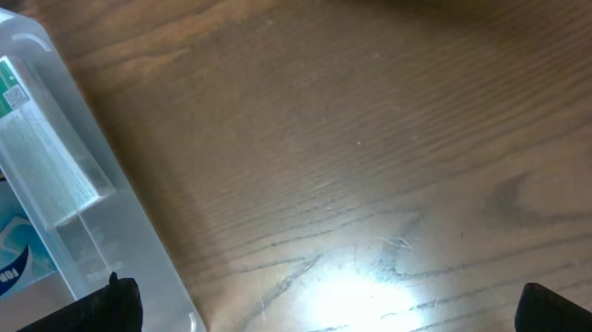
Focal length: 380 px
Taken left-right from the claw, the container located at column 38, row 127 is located 20.9 centimetres left.
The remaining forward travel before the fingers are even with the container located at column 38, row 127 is 18.7 centimetres.
